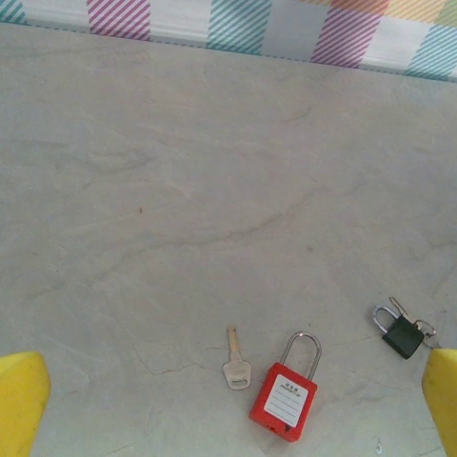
To place a caption next to the small black padlock at 404,337 inside the gap between the small black padlock at 404,337 and the gripper, should it sit to the right or left of the small black padlock at 404,337?
(A) left
(B) right
(A) left
For a vector drawn from the red padlock at 286,397 to the small black padlock at 404,337 in image coordinates, does its horizontal component point right or left?
(A) right
(B) left
(A) right
In a sideways sweep starting at the far left edge of the camera view, does the gripper line up with the red padlock at 286,397 before or after its current spot?
(A) after
(B) before
(A) after
